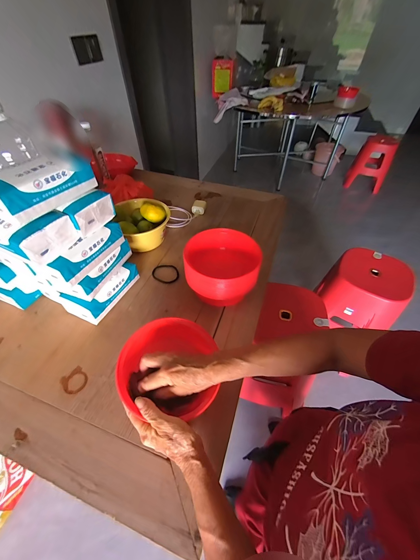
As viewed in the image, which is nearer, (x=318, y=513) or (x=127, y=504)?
(x=318, y=513)

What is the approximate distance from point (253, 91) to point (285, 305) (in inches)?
85.64

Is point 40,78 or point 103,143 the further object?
point 103,143

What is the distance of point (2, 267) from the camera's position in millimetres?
473

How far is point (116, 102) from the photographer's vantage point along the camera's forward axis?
1260mm

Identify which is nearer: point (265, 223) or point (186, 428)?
point (186, 428)

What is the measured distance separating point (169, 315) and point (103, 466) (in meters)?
0.28

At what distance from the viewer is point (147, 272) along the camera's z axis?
61.6 centimetres

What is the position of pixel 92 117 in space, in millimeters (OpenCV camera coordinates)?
(-662, -917, 1296)

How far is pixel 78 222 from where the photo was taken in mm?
409

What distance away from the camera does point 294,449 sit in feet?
1.09

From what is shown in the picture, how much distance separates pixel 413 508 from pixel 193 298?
1.495 feet

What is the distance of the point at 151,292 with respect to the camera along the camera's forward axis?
1.869 ft

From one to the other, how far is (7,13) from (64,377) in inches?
56.83

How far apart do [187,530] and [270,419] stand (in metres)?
0.93

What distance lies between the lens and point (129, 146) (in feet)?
4.69

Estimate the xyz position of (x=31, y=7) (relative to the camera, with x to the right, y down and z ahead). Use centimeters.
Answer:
(-72.4, -110.7, 93.3)

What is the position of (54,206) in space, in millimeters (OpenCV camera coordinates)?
(-264, -124, 389)

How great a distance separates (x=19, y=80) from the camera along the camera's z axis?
1.05m

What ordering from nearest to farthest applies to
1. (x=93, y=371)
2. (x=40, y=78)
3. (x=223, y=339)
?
(x=93, y=371) → (x=223, y=339) → (x=40, y=78)

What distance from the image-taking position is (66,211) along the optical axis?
1.294 ft

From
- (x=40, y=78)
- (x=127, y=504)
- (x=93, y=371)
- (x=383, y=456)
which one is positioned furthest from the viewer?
(x=40, y=78)

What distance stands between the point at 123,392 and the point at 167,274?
0.32m
